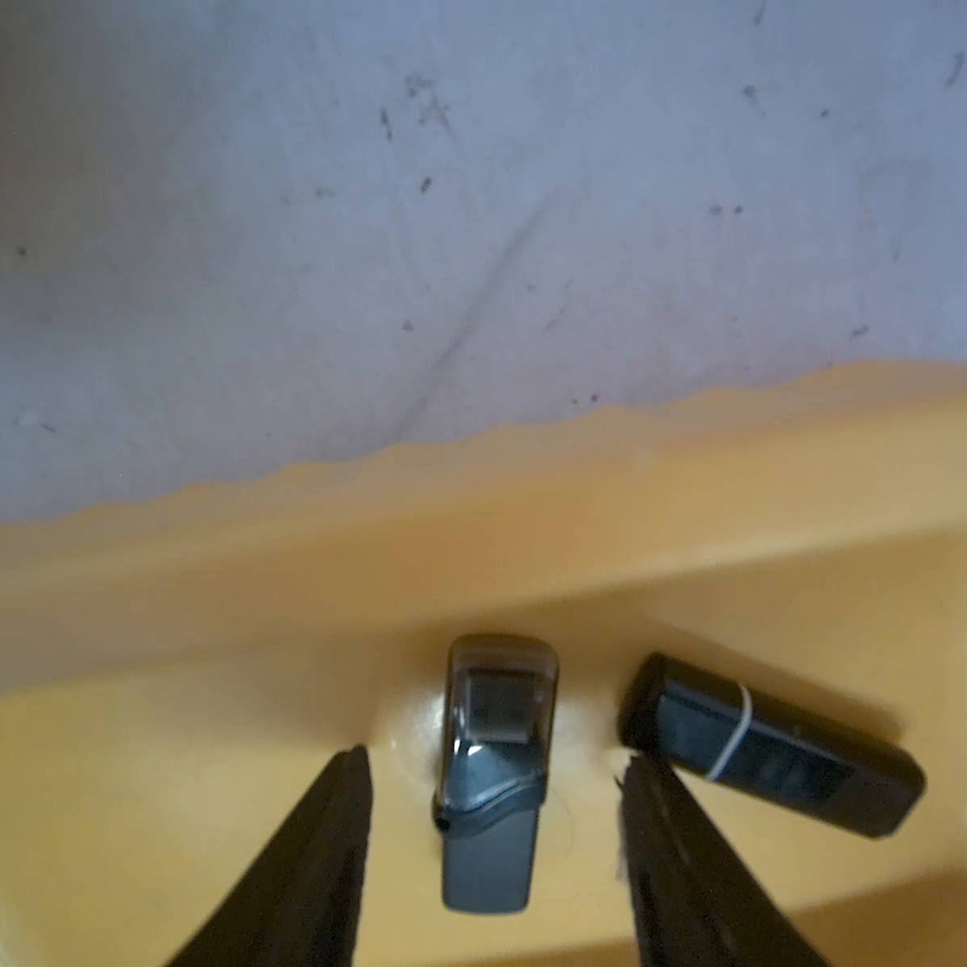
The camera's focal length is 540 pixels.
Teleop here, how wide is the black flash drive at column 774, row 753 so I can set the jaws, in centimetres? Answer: 1.7 cm
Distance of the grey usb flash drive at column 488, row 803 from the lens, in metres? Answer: 0.098 m
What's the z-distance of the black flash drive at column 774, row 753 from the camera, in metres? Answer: 0.094 m
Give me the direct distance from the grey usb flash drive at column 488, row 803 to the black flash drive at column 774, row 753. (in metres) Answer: 0.051 m
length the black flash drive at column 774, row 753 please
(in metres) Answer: 0.056 m
